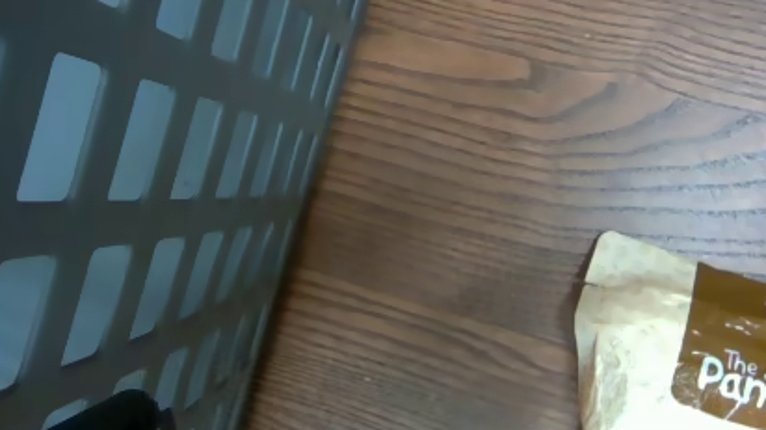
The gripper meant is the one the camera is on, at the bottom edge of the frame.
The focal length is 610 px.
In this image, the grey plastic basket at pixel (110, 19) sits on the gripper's left.
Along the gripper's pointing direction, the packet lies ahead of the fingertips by 4.8 inches.
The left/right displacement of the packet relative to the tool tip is 4.0 inches to the right.
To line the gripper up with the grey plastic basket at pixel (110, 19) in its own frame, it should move 2.7 inches to the left and 2.1 inches up.
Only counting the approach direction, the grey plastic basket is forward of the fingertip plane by 2.2 inches.
